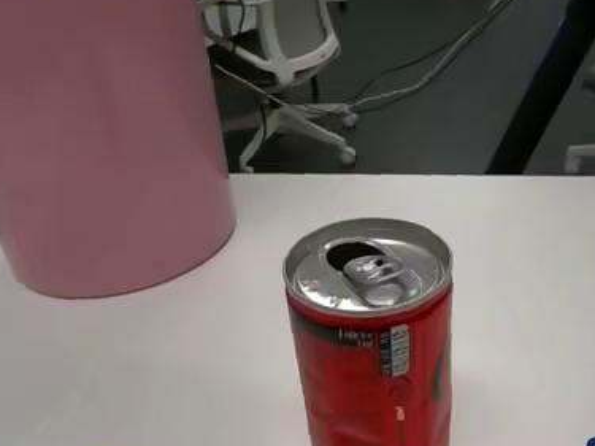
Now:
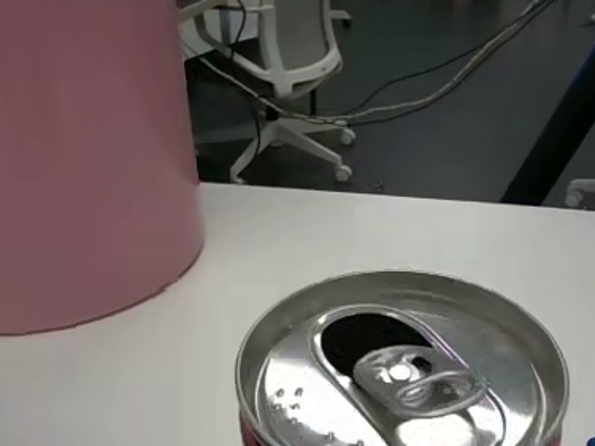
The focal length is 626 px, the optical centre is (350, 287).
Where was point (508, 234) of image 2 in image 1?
[474, 199]
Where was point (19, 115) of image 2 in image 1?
[109, 135]
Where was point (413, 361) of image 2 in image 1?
[374, 262]
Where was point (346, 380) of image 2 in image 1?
[340, 272]
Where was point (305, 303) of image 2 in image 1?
[318, 237]
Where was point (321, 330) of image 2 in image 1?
[326, 251]
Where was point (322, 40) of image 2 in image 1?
[320, 27]
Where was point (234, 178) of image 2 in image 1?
[243, 166]
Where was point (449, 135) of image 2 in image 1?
[450, 111]
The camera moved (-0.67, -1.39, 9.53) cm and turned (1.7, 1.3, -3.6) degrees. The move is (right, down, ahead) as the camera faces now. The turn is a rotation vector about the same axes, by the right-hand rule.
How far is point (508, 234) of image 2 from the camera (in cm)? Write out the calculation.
In image 1: (474, 199)
Lens distortion: small
Corrected for the turn = (474, 199) rotated by (-1.7, -1.3, 3.6) degrees = (464, 226)
Parallax in x = 464 − 508 = -44 px
Pixels from centre = 464 − 350 = 114 px
Depth = (focal length × move right − pixels from centre × move ahead) / parallax = (626 × (-0.67) − 114 × 9.53) / (-44) = (-419.42 − 1086.42) / (-44) = -1505.84 / (-44) = 34.2 cm
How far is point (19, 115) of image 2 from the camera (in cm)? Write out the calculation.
In image 1: (109, 135)
Lens distortion: small
Corrected for the turn = (109, 135) rotated by (-1.7, -1.3, 3.6) degrees = (104, 138)
Parallax in x = 104 − 19 = 85 px
Pixels from centre = 104 − 350 = -246 px
Depth = (focal length × move right − pixels from centre × move ahead) / parallax = (626 × (-0.67) − (-246) × 9.53) / 85 = (-419.42 − (-2344.38)) / 85 = 1924.96 / 85 = 22.6 cm
